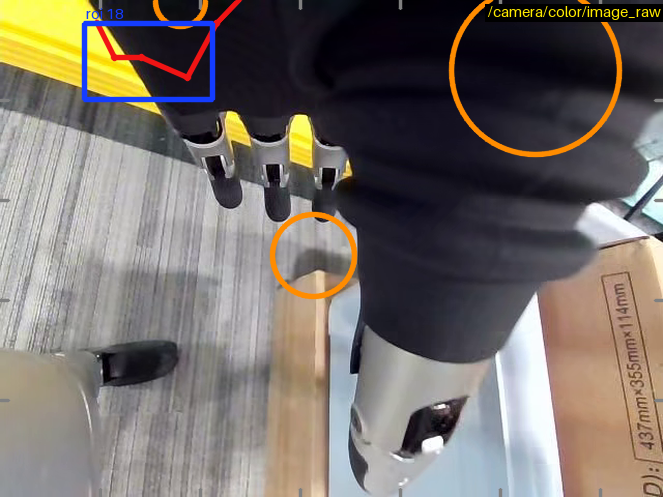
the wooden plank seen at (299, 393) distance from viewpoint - 0.595 m
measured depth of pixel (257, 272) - 0.626 m
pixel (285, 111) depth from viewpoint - 0.081 m
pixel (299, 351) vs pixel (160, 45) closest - pixel (160, 45)
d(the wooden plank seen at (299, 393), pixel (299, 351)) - 0.076 m
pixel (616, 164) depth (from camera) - 0.054 m
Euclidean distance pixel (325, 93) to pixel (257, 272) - 0.589 m
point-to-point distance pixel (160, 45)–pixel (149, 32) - 0.003 m
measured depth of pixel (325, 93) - 0.062 m
